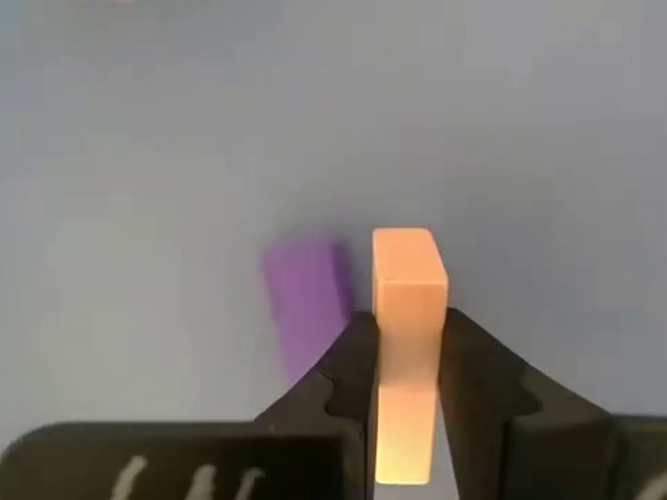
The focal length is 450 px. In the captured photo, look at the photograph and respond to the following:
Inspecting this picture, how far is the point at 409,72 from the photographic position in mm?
129

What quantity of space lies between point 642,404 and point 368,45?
0.433 feet

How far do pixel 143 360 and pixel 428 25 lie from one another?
0.153 m

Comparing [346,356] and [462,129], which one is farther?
[462,129]

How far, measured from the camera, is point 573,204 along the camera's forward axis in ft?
0.399

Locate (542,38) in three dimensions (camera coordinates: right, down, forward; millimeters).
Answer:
(57, -57, 118)

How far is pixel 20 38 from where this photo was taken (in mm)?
167

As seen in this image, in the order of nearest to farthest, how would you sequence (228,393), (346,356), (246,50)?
(346,356), (246,50), (228,393)

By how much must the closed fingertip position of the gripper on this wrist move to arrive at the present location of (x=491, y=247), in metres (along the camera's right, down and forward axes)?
(0.030, -0.020, 0.022)

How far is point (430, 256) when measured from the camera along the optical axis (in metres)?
0.102

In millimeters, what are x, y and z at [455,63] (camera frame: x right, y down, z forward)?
(35, -53, 125)

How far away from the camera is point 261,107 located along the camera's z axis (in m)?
0.144

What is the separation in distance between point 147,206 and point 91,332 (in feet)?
0.192

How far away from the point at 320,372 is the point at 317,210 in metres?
0.079

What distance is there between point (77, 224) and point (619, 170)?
18.3 cm

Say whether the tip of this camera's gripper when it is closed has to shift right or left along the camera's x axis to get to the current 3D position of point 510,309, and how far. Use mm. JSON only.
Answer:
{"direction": "right", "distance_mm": 37}

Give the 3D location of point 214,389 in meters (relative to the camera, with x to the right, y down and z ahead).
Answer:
(-0.043, 0.051, 0.166)

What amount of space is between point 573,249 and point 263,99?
0.341 feet

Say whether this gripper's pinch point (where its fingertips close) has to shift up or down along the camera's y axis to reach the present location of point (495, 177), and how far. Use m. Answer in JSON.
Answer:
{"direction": "up", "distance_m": 0.040}

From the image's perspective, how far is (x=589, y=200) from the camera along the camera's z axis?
0.395 ft

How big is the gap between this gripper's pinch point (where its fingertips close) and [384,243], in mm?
21

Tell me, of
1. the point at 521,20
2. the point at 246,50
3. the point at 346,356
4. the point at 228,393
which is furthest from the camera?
the point at 228,393

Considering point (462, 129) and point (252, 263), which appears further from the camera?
point (252, 263)

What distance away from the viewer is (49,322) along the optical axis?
7.28 inches

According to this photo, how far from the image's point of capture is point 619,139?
0.116 meters

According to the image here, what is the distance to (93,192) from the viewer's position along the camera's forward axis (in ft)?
0.553

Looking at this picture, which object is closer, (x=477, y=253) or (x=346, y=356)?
(x=346, y=356)
